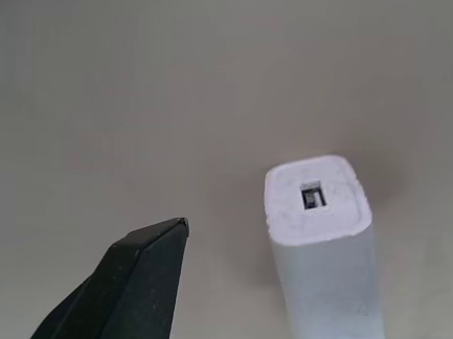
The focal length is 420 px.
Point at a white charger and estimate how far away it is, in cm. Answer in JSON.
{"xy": [324, 268], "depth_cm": 9.5}
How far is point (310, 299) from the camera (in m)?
0.10
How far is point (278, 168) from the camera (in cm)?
11.2
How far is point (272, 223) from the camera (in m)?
0.10
